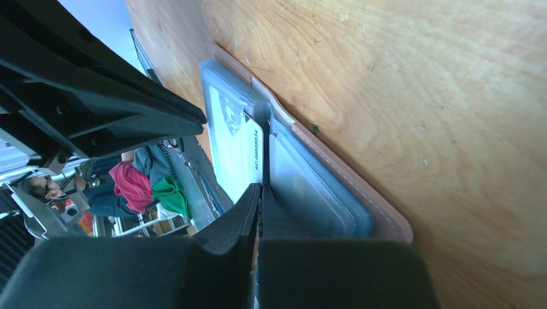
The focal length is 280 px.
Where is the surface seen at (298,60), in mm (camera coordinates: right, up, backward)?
(10, 34, -103)

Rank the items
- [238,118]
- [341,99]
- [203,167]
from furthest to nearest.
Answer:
[203,167] > [238,118] > [341,99]

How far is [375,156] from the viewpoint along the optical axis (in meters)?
0.084

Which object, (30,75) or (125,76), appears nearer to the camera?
(30,75)

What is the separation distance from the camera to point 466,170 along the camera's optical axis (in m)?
0.061

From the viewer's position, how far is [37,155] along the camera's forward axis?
16.6 centimetres

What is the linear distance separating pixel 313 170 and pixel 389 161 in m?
0.031

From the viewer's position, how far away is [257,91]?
0.137 meters

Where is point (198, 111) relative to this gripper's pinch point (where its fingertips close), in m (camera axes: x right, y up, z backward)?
(-0.041, 0.047, -0.031)

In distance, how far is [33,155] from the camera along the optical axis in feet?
0.546

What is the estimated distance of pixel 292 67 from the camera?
0.108m

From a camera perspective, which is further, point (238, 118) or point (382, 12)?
point (238, 118)

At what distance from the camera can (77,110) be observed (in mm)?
166

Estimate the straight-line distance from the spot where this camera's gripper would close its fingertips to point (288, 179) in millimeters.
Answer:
32

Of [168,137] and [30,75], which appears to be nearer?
[30,75]

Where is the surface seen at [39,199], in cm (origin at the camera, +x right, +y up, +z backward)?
(-63.9, -12.8, -75.7)

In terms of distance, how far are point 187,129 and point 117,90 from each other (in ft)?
0.150

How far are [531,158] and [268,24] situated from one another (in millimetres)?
96

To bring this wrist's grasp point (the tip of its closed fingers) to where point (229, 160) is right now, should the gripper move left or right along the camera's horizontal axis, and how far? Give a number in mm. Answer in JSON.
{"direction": "left", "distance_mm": 20}

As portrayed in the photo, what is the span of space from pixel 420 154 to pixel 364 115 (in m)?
0.020

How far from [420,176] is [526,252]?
0.025m

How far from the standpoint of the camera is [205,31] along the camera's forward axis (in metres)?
0.187

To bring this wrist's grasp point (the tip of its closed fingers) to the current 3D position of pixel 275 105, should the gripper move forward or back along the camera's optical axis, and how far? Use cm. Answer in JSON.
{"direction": "back", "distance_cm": 2.5}

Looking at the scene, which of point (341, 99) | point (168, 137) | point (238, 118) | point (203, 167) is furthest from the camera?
point (203, 167)

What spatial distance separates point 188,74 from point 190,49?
4.1 cm

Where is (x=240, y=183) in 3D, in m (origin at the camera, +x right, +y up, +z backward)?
(-0.019, -0.019, -0.171)

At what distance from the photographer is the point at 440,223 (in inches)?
2.80
